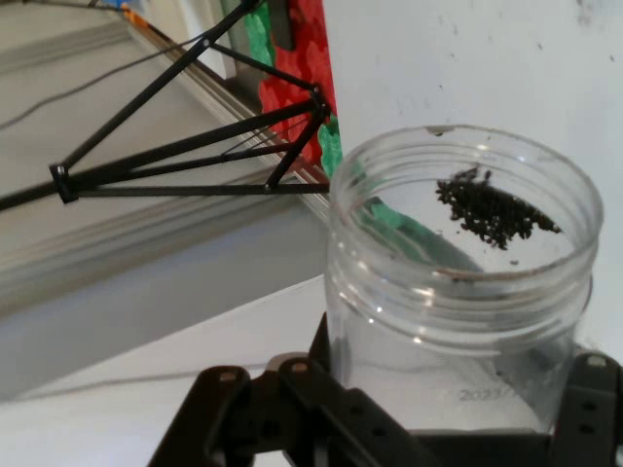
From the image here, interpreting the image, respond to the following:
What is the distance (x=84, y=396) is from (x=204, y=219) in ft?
1.360

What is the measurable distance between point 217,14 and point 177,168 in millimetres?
415

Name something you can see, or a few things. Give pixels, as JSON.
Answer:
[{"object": "clear plastic jar", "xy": [457, 282]}]

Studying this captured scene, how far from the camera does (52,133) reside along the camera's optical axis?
180.8cm

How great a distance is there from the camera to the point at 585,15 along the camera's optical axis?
0.415m

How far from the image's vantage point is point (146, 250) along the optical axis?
3.664ft

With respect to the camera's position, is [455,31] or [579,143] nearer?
[579,143]

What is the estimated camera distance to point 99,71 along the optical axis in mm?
2247

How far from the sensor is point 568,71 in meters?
0.446

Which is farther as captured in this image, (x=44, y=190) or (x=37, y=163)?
(x=37, y=163)

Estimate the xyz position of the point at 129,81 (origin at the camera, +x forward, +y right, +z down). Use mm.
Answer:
(2098, -640, -543)

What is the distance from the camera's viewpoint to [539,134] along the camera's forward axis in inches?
19.53

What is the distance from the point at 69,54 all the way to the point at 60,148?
103.3 cm

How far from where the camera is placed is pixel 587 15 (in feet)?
1.356

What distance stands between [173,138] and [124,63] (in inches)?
33.96

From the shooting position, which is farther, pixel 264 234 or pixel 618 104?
pixel 264 234

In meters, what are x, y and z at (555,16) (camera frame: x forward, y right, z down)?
(0.439, 0.180, -0.161)

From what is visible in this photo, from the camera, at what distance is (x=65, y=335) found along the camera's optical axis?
971mm
